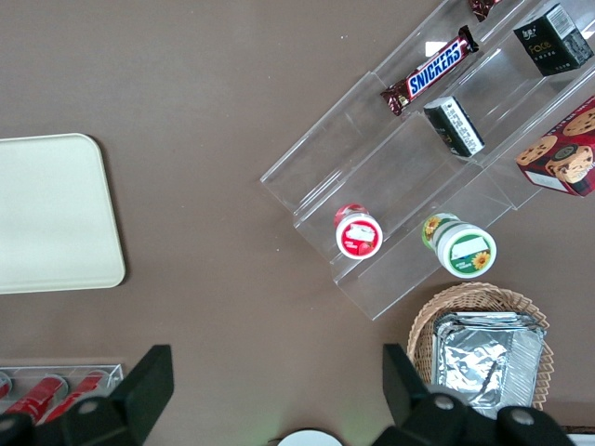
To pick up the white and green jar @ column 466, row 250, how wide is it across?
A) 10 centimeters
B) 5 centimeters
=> B
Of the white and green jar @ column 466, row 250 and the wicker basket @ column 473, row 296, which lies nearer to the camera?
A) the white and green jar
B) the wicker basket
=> A
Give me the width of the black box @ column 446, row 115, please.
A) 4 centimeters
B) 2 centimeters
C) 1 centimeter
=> A
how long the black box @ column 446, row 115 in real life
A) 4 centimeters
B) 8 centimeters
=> B
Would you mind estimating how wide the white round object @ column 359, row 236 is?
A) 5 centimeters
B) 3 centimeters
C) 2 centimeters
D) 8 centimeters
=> A
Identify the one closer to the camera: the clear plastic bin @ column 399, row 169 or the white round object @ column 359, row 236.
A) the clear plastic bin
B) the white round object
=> B
